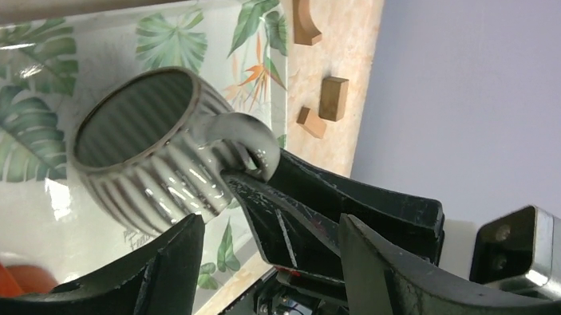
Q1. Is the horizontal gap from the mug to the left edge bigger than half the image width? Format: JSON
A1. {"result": "no"}

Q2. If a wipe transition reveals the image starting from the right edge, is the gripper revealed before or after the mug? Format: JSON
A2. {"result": "before"}

